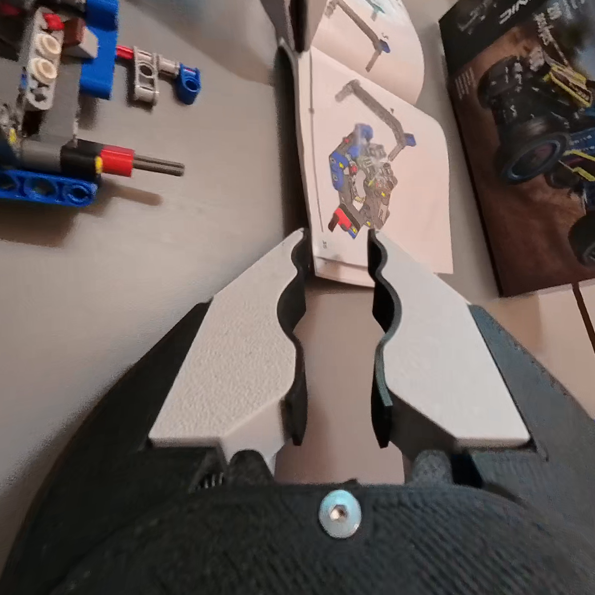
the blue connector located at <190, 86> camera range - 14.9 centimetres.
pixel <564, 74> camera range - 20.3 centimetres.
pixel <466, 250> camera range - 24.5 centimetres.
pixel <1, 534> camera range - 10.5 centimetres.
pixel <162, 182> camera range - 14.1 centimetres.
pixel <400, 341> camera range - 8.1 centimetres.
